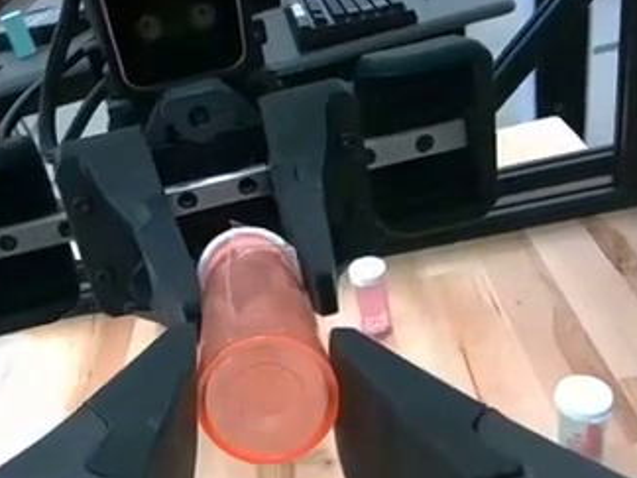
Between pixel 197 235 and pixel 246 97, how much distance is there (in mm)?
49

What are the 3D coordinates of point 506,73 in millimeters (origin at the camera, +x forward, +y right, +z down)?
(518, 140, -126)

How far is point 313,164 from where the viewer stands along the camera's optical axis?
6.85 inches

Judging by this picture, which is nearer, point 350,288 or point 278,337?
point 278,337

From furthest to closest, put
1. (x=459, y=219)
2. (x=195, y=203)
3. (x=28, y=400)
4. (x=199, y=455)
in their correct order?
(x=28, y=400) → (x=199, y=455) → (x=459, y=219) → (x=195, y=203)

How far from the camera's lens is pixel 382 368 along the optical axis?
9.0 centimetres

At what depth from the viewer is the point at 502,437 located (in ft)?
0.234

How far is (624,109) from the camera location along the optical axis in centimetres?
53.2

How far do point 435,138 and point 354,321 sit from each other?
31.7 centimetres

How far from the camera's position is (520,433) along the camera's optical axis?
73mm

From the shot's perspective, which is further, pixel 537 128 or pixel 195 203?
pixel 537 128

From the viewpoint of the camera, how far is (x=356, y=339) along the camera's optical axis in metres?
0.103

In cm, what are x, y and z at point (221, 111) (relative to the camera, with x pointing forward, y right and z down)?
(20.8, -3.2, -4.2)

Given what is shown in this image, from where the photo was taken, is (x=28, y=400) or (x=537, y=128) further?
(x=537, y=128)

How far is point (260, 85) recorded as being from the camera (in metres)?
0.217

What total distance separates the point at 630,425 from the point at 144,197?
13.87 inches

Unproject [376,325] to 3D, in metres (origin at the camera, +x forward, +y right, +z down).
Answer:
(0.498, 0.042, 0.066)

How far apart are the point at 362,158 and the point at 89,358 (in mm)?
421

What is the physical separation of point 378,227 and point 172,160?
7.3cm

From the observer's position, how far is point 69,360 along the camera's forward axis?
540 mm

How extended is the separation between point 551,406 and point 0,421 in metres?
0.416

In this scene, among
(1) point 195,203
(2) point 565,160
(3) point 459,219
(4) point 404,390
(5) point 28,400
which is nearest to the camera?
(4) point 404,390

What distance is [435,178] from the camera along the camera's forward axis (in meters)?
0.232
